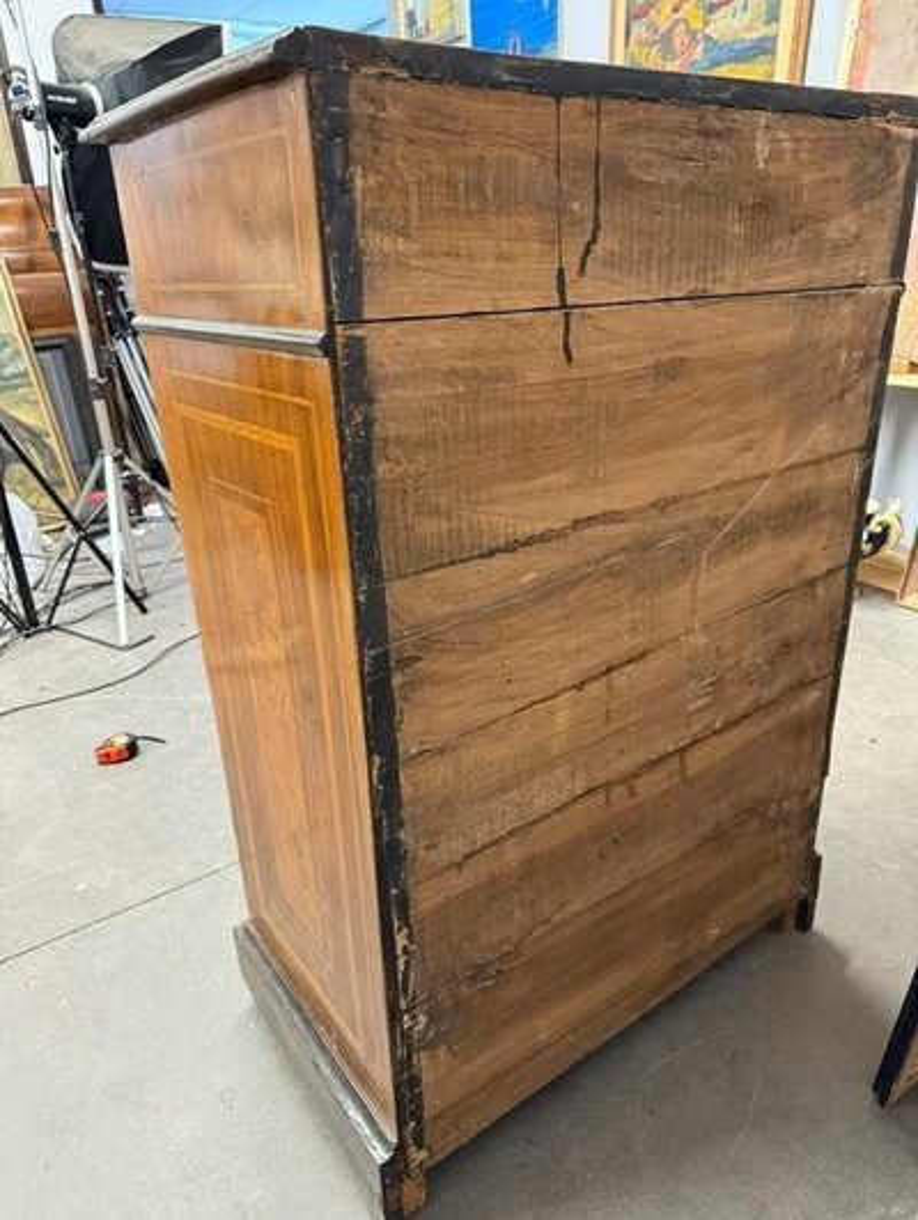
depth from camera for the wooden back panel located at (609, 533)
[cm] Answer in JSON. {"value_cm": 132.3}
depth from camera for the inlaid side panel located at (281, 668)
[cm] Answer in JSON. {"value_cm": 137.0}
